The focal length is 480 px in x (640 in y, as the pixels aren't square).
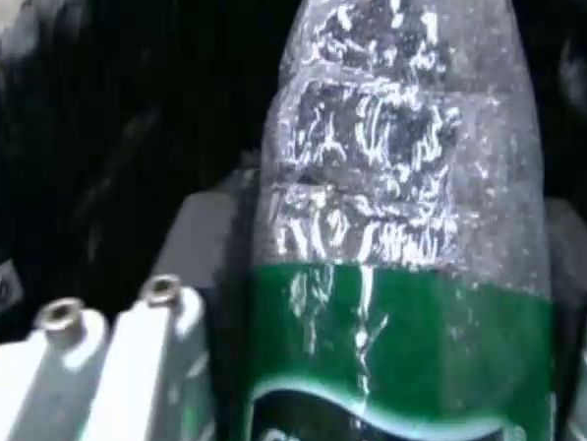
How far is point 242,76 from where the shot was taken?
8.10 inches

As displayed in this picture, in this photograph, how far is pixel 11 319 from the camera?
15.7 centimetres

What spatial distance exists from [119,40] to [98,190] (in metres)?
0.043

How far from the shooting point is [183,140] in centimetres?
20.4

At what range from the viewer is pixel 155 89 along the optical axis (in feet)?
0.628

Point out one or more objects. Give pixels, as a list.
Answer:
- clear bottle [403, 164]

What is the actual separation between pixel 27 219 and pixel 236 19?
0.310 ft

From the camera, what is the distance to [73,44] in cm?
16.8

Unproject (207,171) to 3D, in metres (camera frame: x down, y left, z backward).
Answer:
(-0.016, 0.037, -0.214)

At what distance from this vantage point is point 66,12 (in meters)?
0.165

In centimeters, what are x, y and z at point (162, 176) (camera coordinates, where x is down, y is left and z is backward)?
(-1.4, 5.3, -20.0)

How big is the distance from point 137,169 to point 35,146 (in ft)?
0.118

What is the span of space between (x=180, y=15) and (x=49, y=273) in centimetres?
8.6

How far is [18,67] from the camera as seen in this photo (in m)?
0.161

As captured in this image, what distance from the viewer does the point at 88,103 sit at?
6.99 inches
